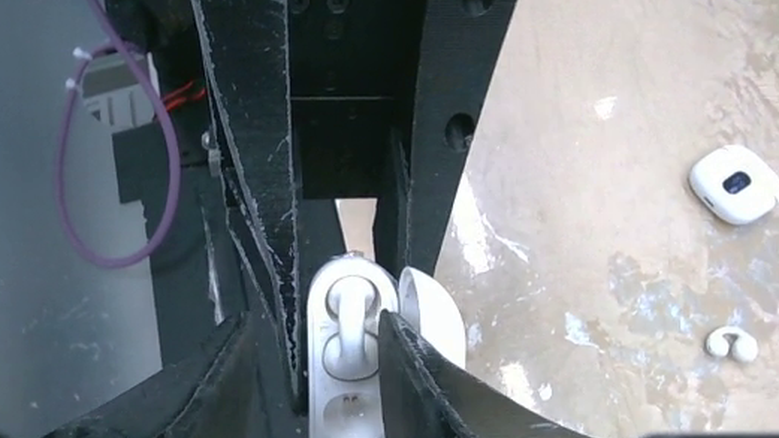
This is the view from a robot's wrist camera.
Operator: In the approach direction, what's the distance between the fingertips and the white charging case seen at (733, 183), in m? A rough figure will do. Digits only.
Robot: 0.21
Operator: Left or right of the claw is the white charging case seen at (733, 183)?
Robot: right
